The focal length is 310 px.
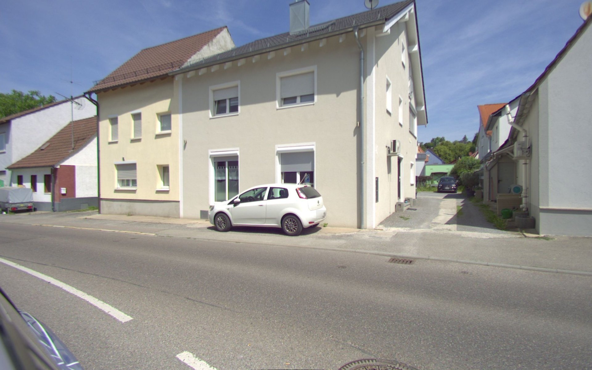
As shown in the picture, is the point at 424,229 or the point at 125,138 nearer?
the point at 424,229

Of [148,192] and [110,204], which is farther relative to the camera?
[110,204]

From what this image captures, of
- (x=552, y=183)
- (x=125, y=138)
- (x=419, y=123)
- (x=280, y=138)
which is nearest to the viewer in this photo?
(x=552, y=183)

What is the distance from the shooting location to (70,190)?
19.2 metres

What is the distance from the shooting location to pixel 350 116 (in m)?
9.86

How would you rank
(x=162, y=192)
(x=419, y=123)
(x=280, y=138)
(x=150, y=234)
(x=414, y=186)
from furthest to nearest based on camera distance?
(x=419, y=123), (x=414, y=186), (x=162, y=192), (x=280, y=138), (x=150, y=234)

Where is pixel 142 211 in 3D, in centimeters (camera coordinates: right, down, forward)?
(-722, 131, 1491)

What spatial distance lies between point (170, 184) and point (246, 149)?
14.7 ft

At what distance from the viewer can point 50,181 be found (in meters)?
19.6

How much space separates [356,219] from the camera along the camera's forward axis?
978cm

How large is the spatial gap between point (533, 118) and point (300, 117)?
7.30 meters

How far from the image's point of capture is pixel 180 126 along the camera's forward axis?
44.4ft

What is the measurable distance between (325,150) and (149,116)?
9.13m

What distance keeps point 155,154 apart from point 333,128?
8.73 metres

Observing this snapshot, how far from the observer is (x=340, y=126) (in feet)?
32.9

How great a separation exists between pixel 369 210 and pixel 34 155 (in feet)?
80.3

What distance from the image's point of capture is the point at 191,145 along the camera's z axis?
13216 millimetres

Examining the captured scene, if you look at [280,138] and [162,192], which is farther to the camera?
[162,192]

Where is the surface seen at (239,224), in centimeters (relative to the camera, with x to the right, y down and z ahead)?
(-164, 124, 965)

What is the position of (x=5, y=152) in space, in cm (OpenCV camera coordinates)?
(-2105, -228, 2261)

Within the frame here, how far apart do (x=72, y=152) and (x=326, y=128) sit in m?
17.5

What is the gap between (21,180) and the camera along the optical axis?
21469 millimetres

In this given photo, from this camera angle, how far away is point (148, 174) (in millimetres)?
14546
